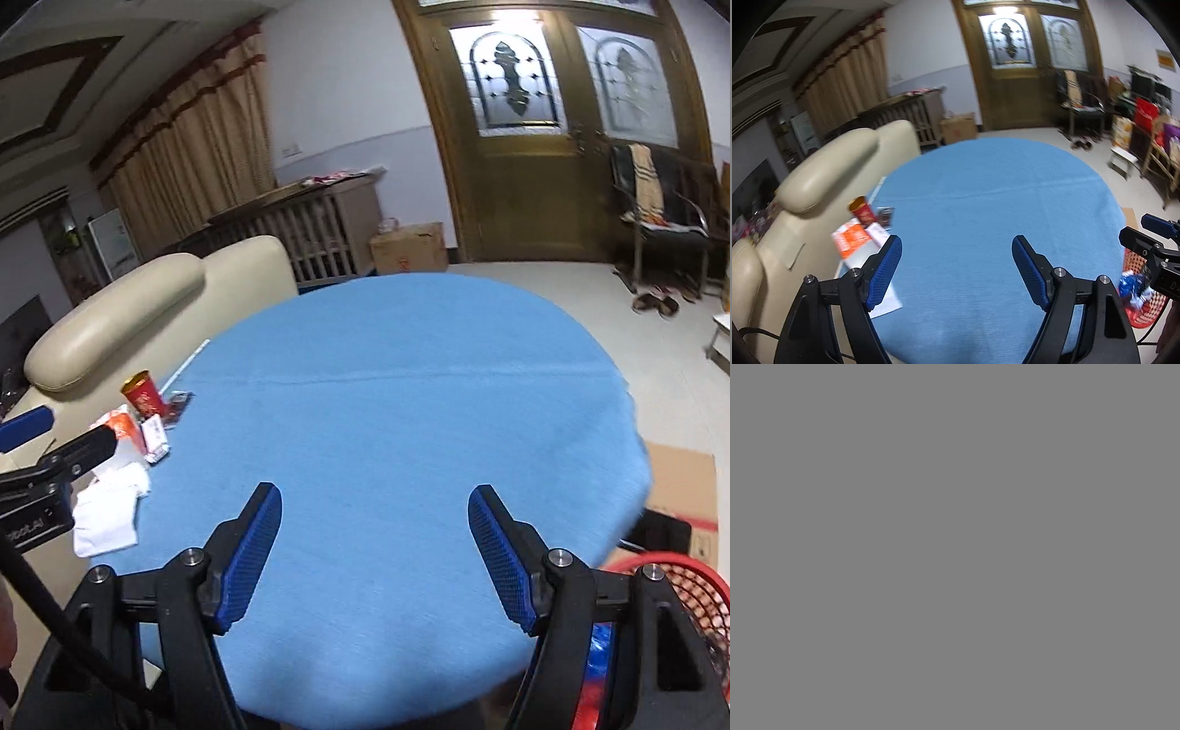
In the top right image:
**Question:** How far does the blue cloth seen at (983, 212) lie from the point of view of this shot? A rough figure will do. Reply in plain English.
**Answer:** The camera is separated from the blue cloth seen at (983, 212) by 17 inches.

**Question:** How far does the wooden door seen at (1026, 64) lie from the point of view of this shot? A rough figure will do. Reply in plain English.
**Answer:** The camera is separated from the wooden door seen at (1026, 64) by 73 inches.

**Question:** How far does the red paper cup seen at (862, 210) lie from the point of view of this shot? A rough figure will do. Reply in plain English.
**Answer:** The camera is separated from the red paper cup seen at (862, 210) by 17 inches.

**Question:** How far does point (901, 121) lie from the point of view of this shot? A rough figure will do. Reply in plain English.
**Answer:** The camera is separated from point (901, 121) by 37 inches.

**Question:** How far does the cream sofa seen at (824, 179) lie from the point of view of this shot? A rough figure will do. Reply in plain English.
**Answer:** The camera is separated from the cream sofa seen at (824, 179) by 17 inches.

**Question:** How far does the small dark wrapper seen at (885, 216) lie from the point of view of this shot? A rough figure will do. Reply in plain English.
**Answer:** The camera is separated from the small dark wrapper seen at (885, 216) by 19 inches.

